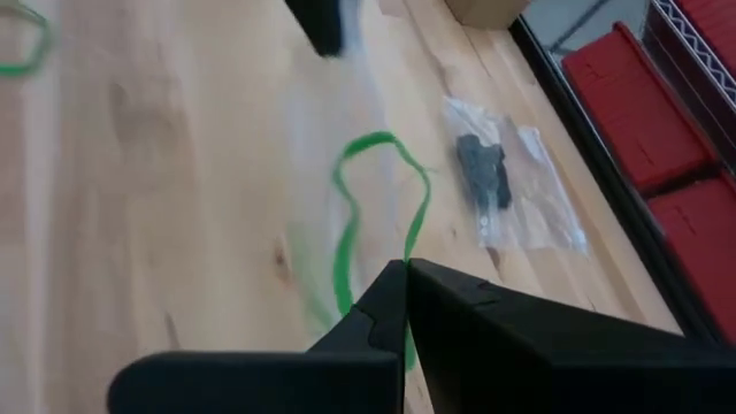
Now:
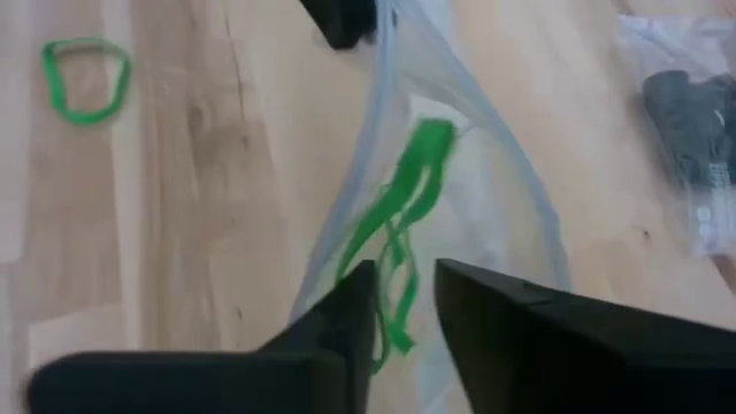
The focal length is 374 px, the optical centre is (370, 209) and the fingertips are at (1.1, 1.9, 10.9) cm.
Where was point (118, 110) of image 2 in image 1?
[33, 71]
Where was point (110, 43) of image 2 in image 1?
[31, 9]
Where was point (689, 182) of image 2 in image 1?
[477, 201]
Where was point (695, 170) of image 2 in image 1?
[480, 195]
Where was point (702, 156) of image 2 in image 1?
[484, 187]
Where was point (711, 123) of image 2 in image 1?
[490, 170]
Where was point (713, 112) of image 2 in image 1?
[492, 164]
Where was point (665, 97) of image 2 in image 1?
[466, 149]
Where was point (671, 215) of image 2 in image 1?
[467, 222]
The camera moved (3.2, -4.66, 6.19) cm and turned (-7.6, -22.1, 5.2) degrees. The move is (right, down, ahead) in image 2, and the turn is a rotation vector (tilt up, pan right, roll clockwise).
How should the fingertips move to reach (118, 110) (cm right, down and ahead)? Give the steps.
Same point in image 1: (33, 71)
Lens distortion: small
Corrected for the turn = (33, 71) rotated by (7.6, 22.1, -5.2) degrees = (215, 70)
Disparity in x = 215 - 118 = 97 px
Pixels from centre = 215 - 370 = -155 px
Depth = (focal length * move right - pixels from centre * move ahead) / disparity = (374 * 3.2 - (-155) * 6.19) / 97 = (1196.8 - (-959.45)) / 97 = 2156.25 / 97 = 22.2 cm
Right of the camera ~ -15.1 cm
Down from the camera ~ -5.9 cm
Offset = (right, down, depth) - fingertips = (-15.1, -5.9, 22.2) - (1.1, 1.9, 10.9) = (-16.2, -7.8, 11.3) cm
Between the fingers? no
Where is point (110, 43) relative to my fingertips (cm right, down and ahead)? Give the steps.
Same point in image 1: (31, 9)
Lens distortion: small
Corrected for the turn = (31, 9) rotated by (7.6, 22.1, -5.2) degrees = (206, 17)
Disparity in x = 206 - 110 = 96 px
Pixels from centre = 206 - 370 = -164 px
Depth = (focal length * move right - pixels from centre * move ahead) / disparity = (374 * 3.2 - (-164) * 6.19) / 96 = (1196.8 - (-1015.16)) / 96 = 2211.96 / 96 = 23.0 cm
Right of the camera ~ -16.1 cm
Down from the camera ~ -10.4 cm
Offset = (right, down, depth) - fingertips = (-16.1, -10.4, 23.0) - (1.1, 1.9, 10.9) = (-17.2, -12.3, 12.1) cm
Between the fingers? no
